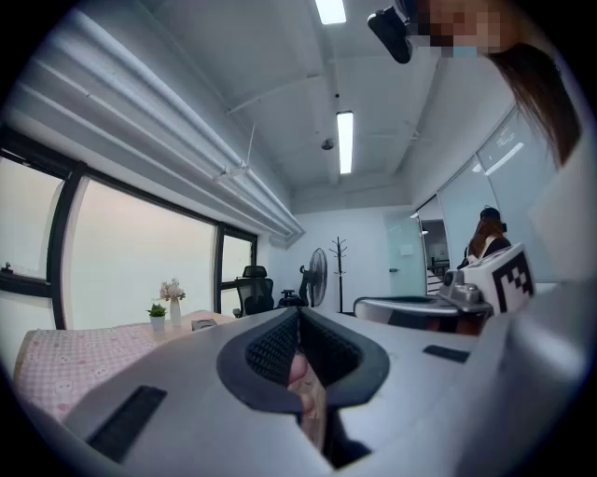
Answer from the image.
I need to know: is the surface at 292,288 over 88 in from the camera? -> yes
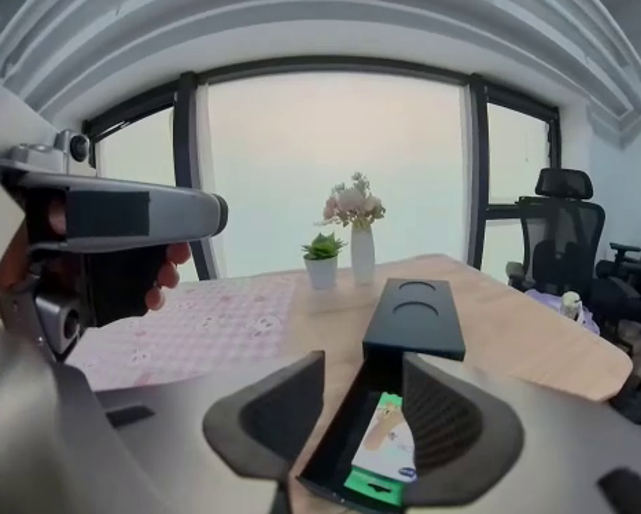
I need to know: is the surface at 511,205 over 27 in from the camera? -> yes
